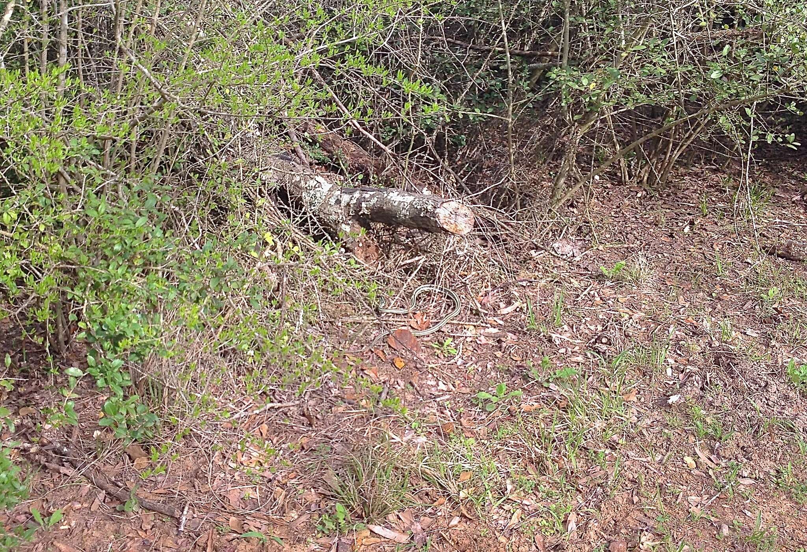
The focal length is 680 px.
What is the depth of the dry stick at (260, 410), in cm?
352.9
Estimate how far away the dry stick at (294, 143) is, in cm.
463.3
